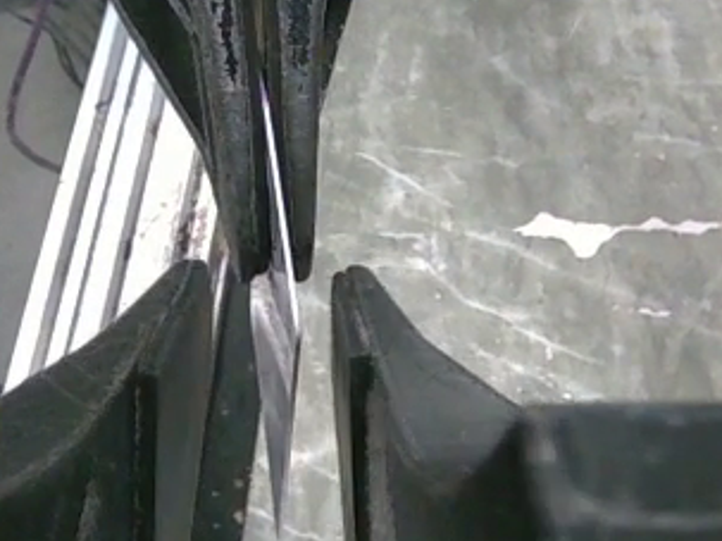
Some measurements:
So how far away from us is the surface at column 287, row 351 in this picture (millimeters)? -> 155
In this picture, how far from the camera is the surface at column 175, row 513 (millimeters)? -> 118
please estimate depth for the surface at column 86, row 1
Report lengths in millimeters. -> 509
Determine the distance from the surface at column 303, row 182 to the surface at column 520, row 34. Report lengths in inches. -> 12.3
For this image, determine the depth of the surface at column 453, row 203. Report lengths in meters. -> 0.407
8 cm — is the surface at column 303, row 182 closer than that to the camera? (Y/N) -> N.
